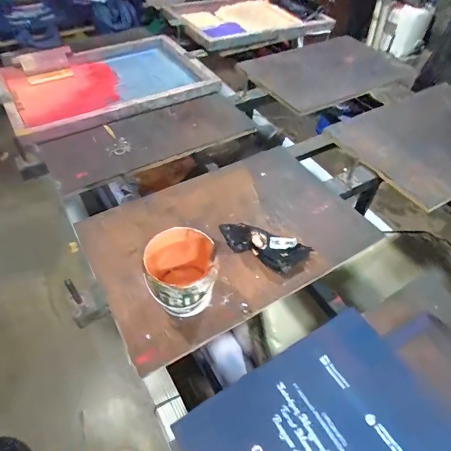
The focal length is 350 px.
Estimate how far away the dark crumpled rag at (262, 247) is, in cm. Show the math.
Endpoints: (219, 225), (299, 264)
Actual span ≈ 19.2 cm
Span in pixels = √((299 − 219)² + (264 − 225)²) = 89 px
Depth = focal length × actual span / span in pixels = 350 × 19.2 / 89 = 75.5 cm
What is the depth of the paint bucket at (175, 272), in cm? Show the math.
Endpoints: (181, 226), (181, 317)
Actual span ≈ 16.6 cm
Span in pixels = 317 − 226 = 91 px
Depth = focal length × actual span / span in pixels = 350 × 16.6 / 91 = 63.8 cm
